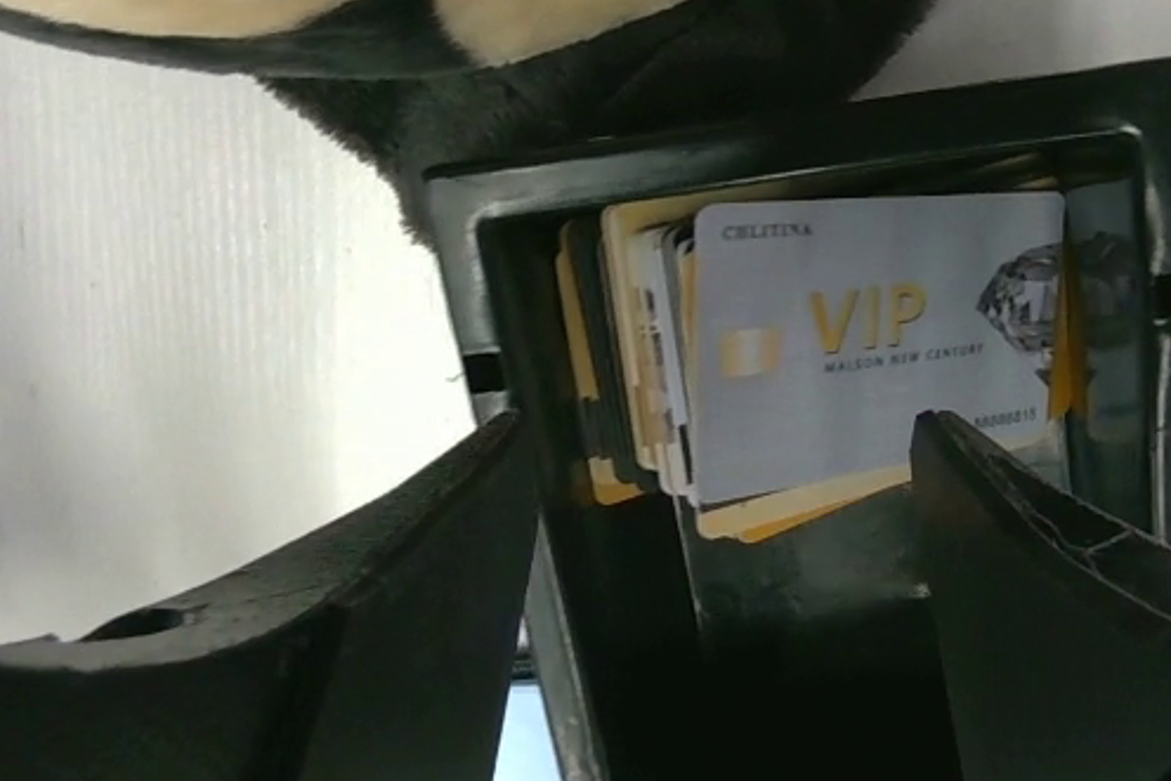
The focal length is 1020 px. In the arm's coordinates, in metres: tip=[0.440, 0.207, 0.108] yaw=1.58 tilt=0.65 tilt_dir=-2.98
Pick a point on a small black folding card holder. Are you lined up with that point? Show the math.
Small black folding card holder: pixel (735, 659)
Spot straight below the gripper: (749, 355)
Gap right in the picture ~ -0.009 m
Gap up in the picture ~ -0.096 m
Picture right, in the arm's axes = (cos(yaw), sin(yaw)) = (cos(1.58), sin(1.58)) = (-0.009, 1.000)
Picture up, in the arm's axes = (-sin(yaw), cos(yaw)) = (-1.000, -0.009)
Move = gap right * picture right + gap up * picture up = -0.009 * (-0.009, 1.000) + (-0.096) * (-1.000, -0.009) = (0.096, -0.008) m
New position = tip + move = (0.440, 0.207) + (0.096, -0.008) = (0.536, 0.199) m
Distance to move = sqrt(0.096**2 + (-0.008)**2) = 0.096 m
Lined up (within 0.02 m)? 0.096 >= 0.02, so no
